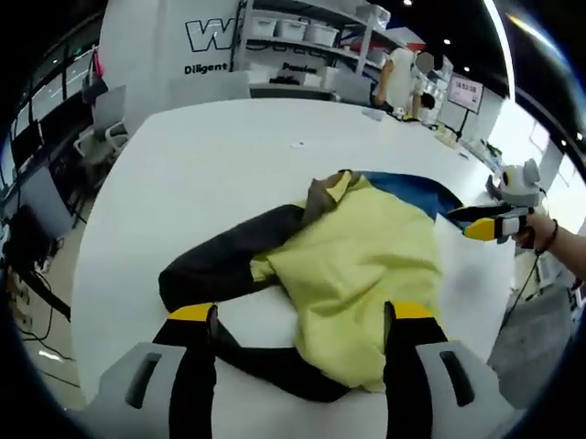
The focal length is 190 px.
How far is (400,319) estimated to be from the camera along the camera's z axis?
78mm

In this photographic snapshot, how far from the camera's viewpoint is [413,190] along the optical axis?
0.367 metres

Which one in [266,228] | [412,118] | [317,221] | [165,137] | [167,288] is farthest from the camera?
[412,118]

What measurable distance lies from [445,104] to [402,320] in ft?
16.909

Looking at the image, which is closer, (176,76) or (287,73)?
(176,76)

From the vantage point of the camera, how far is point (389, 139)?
0.634 meters

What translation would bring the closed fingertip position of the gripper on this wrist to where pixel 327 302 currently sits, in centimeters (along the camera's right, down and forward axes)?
(2.9, 2.2, 3.4)

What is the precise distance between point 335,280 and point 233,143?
1.259 ft

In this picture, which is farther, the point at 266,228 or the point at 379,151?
the point at 379,151

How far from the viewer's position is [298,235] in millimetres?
238

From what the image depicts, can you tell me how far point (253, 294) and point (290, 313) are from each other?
42mm

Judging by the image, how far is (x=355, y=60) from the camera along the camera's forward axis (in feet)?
6.403

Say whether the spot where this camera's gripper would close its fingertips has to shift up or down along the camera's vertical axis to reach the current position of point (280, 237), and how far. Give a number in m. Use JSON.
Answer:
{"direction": "up", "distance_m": 0.031}

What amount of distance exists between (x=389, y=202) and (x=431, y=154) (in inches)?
23.10

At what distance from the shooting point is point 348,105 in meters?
1.019

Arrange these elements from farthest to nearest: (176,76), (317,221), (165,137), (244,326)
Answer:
(176,76) → (165,137) → (317,221) → (244,326)

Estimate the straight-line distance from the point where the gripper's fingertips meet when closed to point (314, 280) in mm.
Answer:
45

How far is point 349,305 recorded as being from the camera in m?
0.168

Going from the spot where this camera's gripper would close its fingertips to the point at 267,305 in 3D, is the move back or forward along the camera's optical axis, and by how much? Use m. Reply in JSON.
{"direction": "forward", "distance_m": 0.051}

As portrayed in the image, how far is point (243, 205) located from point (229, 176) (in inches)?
3.12

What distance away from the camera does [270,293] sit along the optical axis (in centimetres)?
18.6

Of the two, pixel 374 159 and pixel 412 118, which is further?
pixel 412 118

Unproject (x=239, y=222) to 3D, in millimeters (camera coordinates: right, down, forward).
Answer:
(-75, 4, 246)

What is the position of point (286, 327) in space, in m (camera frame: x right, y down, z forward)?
(-0.011, 0.102, 0.162)

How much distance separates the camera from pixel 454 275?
0.741ft

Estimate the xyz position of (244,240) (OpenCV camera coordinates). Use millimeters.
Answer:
(-56, 22, 199)

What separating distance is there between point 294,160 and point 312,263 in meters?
0.261
